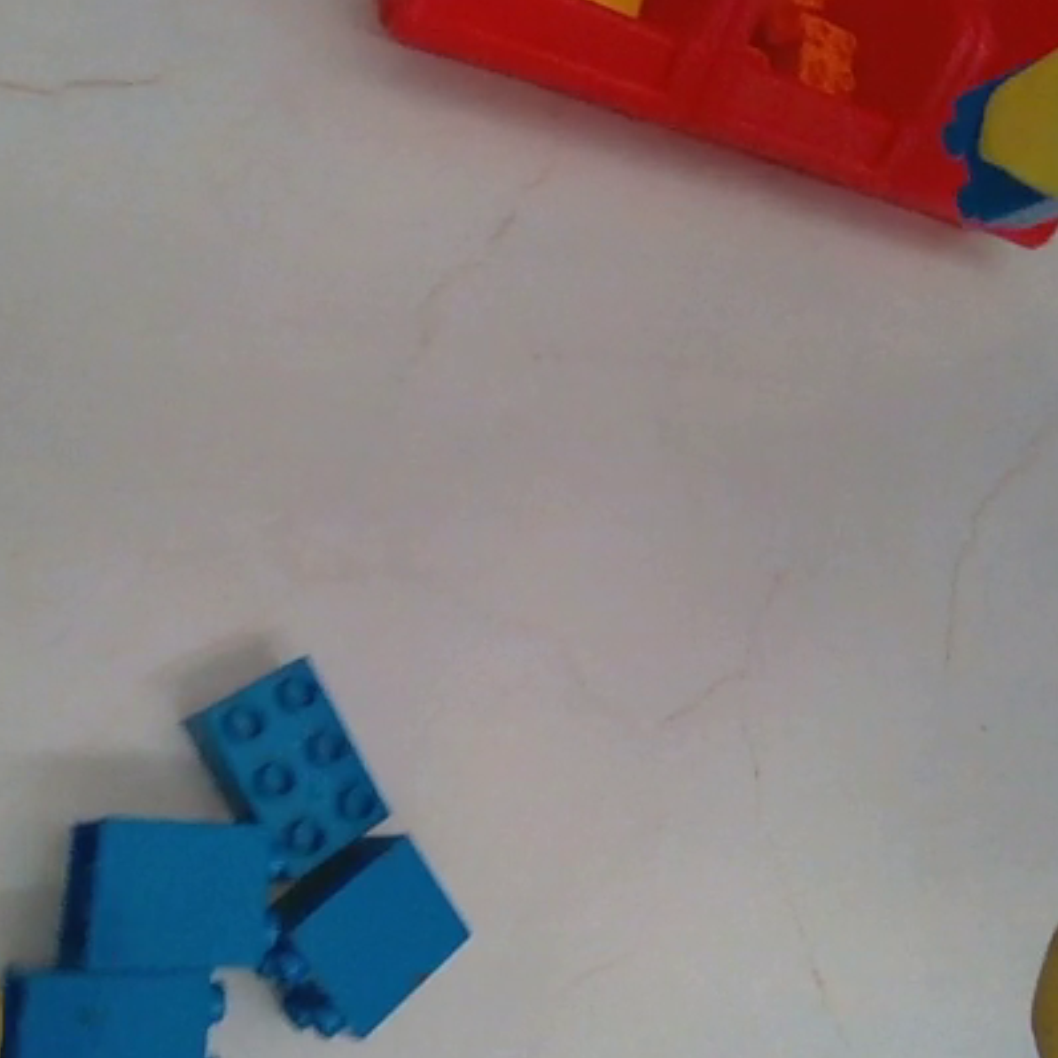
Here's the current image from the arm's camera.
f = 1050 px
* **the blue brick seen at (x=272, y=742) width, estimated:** 3 centimetres
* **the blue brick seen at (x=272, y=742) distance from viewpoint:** 26 centimetres
